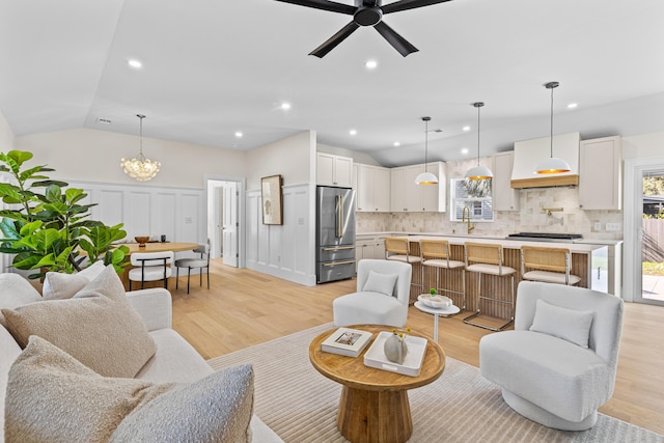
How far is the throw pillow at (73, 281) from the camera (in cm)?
168.8
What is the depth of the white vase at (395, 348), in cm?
172.9
